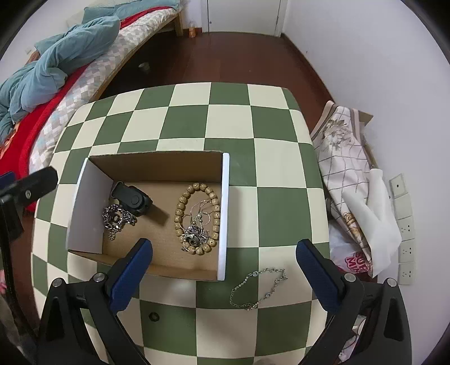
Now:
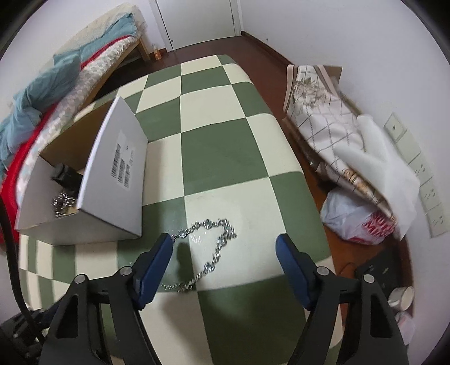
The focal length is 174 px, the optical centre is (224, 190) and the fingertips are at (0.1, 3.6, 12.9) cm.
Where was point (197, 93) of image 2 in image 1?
[269, 142]
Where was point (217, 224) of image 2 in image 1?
[278, 271]
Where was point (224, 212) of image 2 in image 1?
[284, 264]
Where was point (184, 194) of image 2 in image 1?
[258, 246]
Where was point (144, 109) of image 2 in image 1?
[214, 137]
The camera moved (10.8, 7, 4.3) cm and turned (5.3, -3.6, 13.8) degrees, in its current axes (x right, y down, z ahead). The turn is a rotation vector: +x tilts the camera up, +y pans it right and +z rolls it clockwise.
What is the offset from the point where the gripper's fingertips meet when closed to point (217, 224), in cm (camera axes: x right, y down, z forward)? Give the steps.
Match in image 1: (278, 271)
Lens distortion: too large to triangulate
Depth by eye: about 13.5 cm
Right of the camera = (x - centre x) * depth / focal length = (217 - 224) * 13.5 / 174 = -0.5 cm
Down from the camera = (y - centre y) * depth / focal length = (224 - 190) * 13.5 / 174 = 2.6 cm
Offset = (right, down, depth) - fingertips = (-0.5, 2.6, 13.5) - (0.1, 3.6, 12.9) = (-0.6, -1.0, 0.6) cm
Between the fingers? maybe
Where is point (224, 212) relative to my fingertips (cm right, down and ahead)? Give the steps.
Match in image 1: (284, 264)
Lens distortion: too large to triangulate
Depth by eye: about 13.9 cm
Right of the camera = (x - centre x) * depth / focal length = (224 - 224) * 13.9 / 174 = 0.0 cm
Down from the camera = (y - centre y) * depth / focal length = (212 - 190) * 13.9 / 174 = 1.8 cm
Offset = (right, down, depth) - fingertips = (0.0, 1.8, 13.9) - (0.1, 3.6, 12.9) = (-0.1, -1.8, 1.0) cm
Between the fingers? maybe
